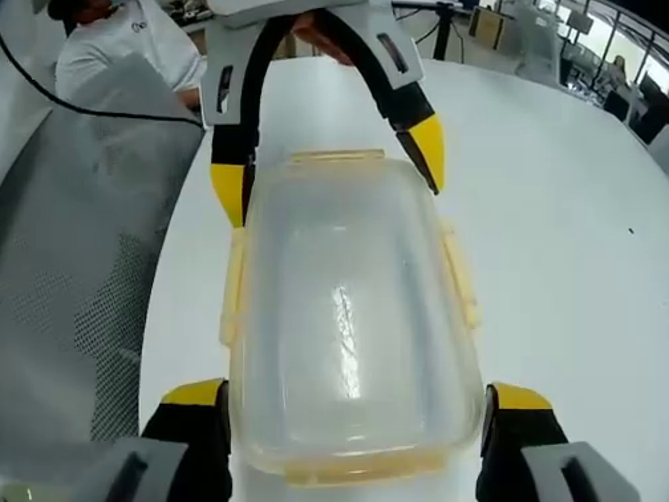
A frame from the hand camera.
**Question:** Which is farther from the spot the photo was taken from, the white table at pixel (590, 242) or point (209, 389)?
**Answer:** The farther one is the white table at pixel (590, 242).

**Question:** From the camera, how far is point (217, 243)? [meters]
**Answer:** Maybe 0.229 meters.

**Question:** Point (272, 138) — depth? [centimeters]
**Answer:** 31.0 centimeters from the camera.

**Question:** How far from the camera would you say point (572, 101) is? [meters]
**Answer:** Its depth is about 0.475 meters.

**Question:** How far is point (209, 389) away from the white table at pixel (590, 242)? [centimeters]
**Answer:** ~37.0 centimeters

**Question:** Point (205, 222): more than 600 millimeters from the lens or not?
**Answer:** No.

